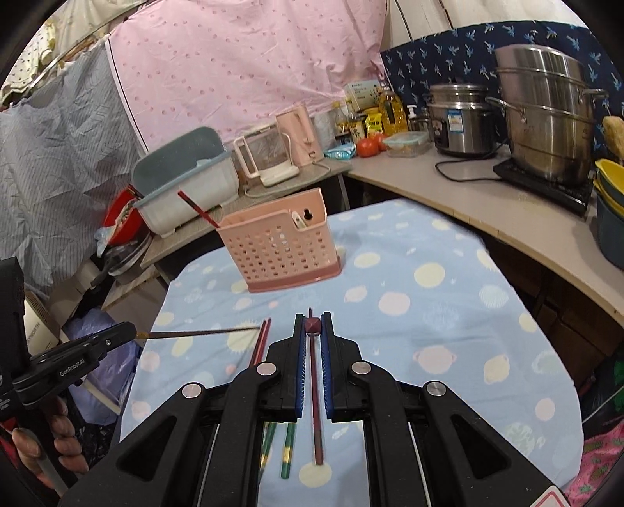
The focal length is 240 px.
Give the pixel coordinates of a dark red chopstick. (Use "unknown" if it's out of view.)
(312, 326)
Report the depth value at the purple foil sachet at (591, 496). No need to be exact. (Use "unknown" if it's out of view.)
unknown
